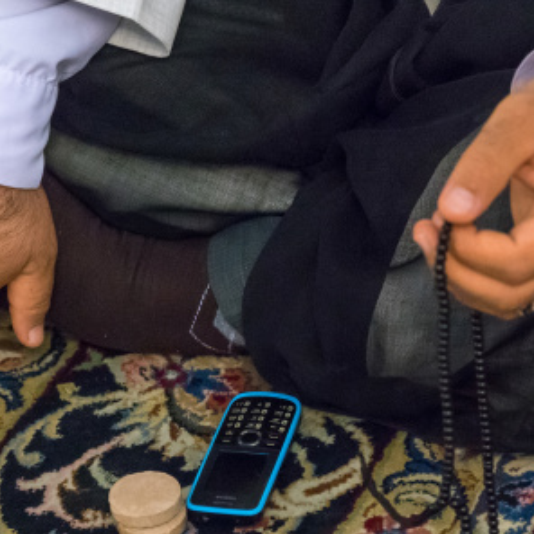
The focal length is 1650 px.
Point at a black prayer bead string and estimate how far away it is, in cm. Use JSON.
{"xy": [450, 450], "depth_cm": 94.1}
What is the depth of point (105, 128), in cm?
117.1
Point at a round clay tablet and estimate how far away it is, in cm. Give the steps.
Location: (145, 500)
Edges: (110, 504), (181, 495)
Apparent span = sqrt((181 - 110)^2 + (504 - 495)^2) = 72 px
Physical span: about 4.5 cm
Distance from the camera = focal length * physical span / apparent span = 1650 * 4.5 / 72 = 103.1 cm
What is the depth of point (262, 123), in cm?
114.3
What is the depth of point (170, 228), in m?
1.188
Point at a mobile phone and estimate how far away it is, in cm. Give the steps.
Location: (246, 455)
Edges: (210, 515), (280, 394)
Apparent span = sqrt((280 - 210)^2 + (515 - 394)^2) = 140 px
Physical span: about 9.1 cm
Distance from the camera = focal length * physical span / apparent span = 1650 * 9.1 / 140 = 107.2 cm
